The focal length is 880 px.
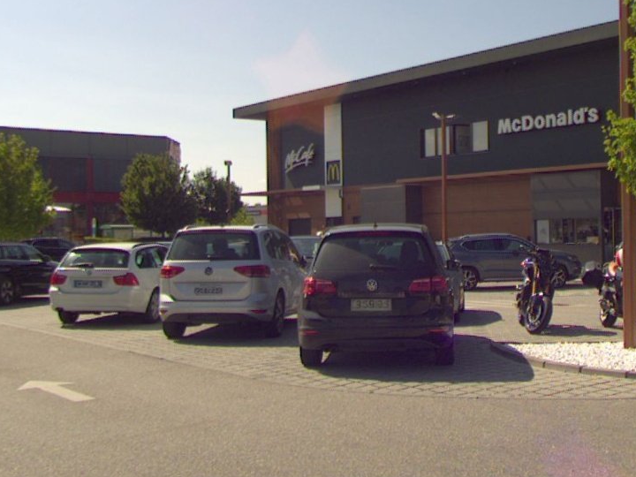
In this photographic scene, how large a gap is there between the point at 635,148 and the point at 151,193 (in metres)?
48.3

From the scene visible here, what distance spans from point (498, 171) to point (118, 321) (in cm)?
2527

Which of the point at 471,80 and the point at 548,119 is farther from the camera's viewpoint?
the point at 471,80

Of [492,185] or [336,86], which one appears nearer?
[492,185]

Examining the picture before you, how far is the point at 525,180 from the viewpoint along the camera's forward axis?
3891 centimetres

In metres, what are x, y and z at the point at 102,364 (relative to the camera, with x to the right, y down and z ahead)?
(-2.42, 1.36, 10.14)

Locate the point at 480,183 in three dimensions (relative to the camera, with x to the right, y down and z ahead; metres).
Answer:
(7.76, -2.52, 41.07)

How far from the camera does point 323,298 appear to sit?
9.29 metres

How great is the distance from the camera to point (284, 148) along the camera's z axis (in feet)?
178

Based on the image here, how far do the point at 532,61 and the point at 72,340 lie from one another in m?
30.0

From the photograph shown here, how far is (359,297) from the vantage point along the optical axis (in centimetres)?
927

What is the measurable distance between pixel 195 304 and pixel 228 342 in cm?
70

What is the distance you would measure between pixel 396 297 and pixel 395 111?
123 feet

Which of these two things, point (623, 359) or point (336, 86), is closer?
point (623, 359)

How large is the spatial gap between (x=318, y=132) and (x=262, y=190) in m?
4.99

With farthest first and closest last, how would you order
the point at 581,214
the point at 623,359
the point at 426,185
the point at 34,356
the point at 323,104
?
1. the point at 323,104
2. the point at 426,185
3. the point at 581,214
4. the point at 34,356
5. the point at 623,359

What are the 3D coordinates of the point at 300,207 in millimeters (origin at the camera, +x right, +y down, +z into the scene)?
(-965, -1835, 53104)

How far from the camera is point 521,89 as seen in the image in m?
39.0

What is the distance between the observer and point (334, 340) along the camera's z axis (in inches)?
365

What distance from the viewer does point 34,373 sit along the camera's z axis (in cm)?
963

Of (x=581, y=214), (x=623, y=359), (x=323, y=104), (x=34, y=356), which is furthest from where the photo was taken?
(x=323, y=104)

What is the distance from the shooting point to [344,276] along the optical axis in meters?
9.25

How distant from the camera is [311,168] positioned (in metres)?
52.2
